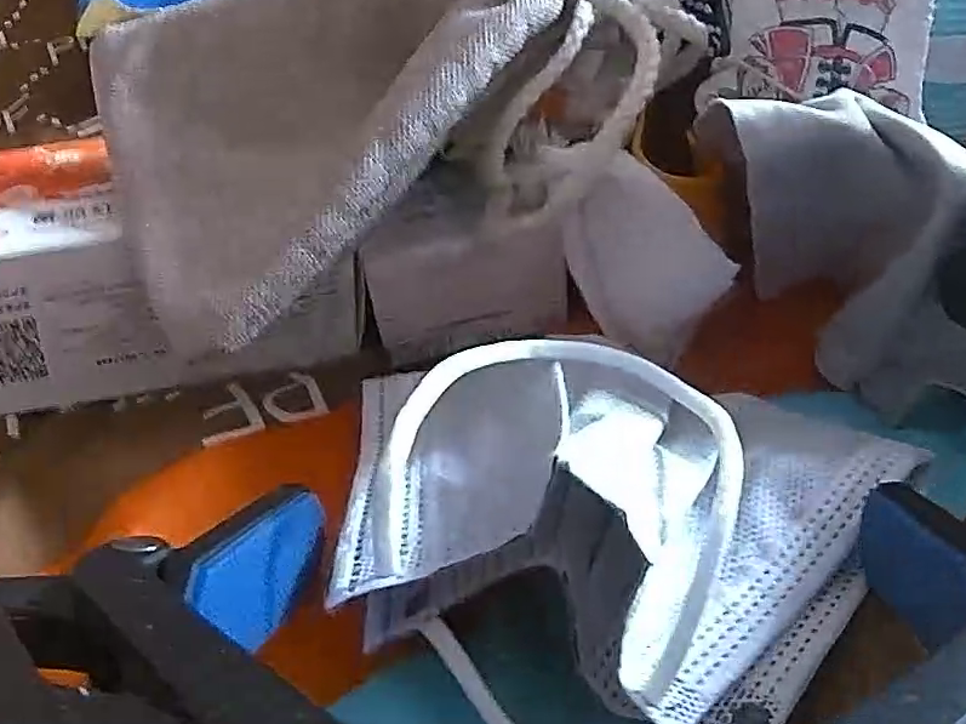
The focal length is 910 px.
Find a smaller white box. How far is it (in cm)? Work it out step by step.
Location: (451, 275)
Opposite edges: (364, 278), (561, 235)
Span in pixels = sqrt((561 - 364)^2 + (278 - 235)^2) = 202 px
Actual span ≈ 5.2 cm
Depth = focal length * actual span / span in pixels = 910 * 5.2 / 202 = 23.4 cm
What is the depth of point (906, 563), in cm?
12.2
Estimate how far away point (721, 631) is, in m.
0.14
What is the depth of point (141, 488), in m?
0.17
